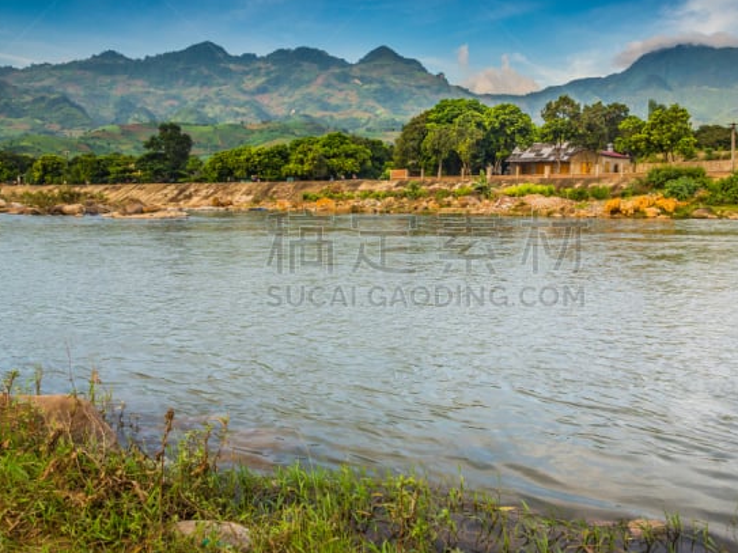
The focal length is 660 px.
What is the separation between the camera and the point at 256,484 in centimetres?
675

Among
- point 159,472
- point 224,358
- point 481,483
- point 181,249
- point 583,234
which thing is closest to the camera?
point 159,472

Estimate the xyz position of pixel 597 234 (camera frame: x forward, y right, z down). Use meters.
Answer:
(45.78, 16.24, -2.99)

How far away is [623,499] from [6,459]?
229 inches

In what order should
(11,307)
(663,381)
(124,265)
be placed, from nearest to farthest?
(663,381)
(11,307)
(124,265)

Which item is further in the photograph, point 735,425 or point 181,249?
point 181,249

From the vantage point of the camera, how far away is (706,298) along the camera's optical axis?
61.6 feet

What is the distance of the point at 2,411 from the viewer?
7.40 meters

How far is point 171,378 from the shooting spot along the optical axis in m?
11.3

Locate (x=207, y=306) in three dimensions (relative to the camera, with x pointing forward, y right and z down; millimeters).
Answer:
(18450, -4362, 806)

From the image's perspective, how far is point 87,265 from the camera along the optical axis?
28.8m

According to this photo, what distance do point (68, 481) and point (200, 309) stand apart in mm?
12251

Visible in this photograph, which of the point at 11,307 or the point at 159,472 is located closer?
the point at 159,472

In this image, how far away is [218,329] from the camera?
1528 cm

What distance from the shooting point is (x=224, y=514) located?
19.3ft

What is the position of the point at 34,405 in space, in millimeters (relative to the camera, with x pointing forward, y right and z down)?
(7534, -3599, 1394)

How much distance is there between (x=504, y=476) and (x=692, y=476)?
6.66 ft

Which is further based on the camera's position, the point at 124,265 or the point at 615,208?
the point at 615,208

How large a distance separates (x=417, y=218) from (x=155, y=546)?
66901 millimetres

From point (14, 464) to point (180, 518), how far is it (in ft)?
5.46

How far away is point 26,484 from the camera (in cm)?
586

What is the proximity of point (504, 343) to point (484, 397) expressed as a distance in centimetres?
387

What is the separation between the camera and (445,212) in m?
79.2
